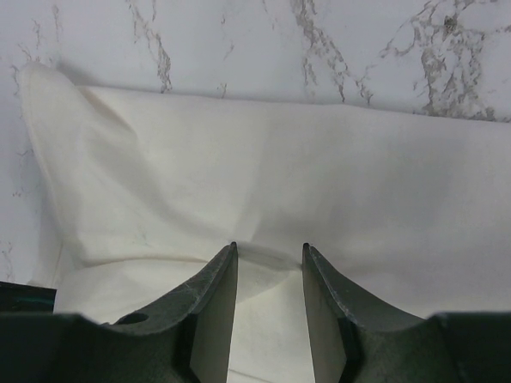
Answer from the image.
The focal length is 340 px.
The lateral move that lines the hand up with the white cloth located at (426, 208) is 7 centimeters right.
